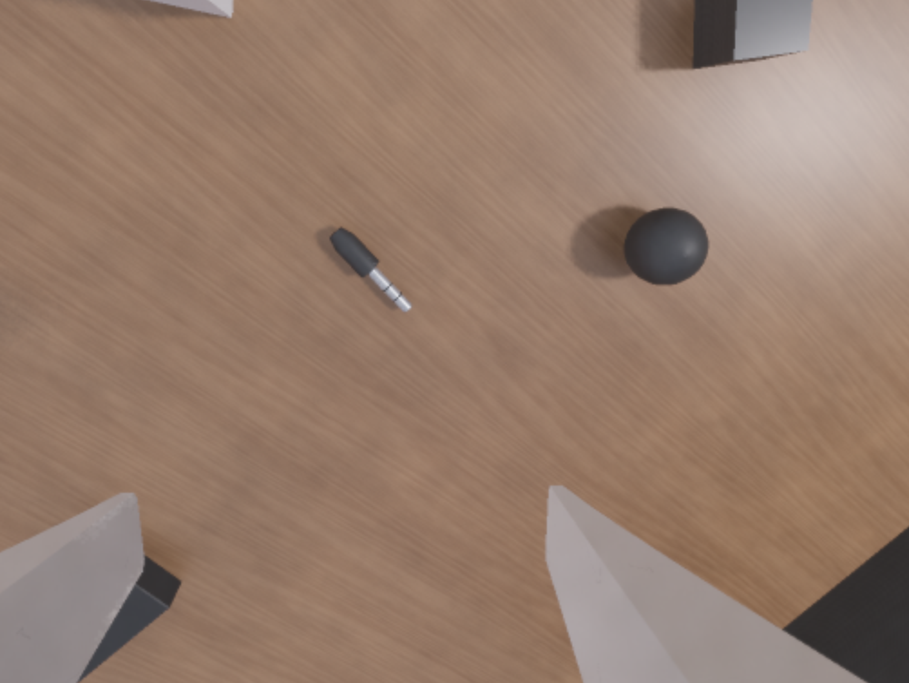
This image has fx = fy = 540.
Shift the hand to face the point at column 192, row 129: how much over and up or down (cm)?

left by 9.3 cm; up by 9.1 cm

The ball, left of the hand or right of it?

right

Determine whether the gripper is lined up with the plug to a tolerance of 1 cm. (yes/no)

no

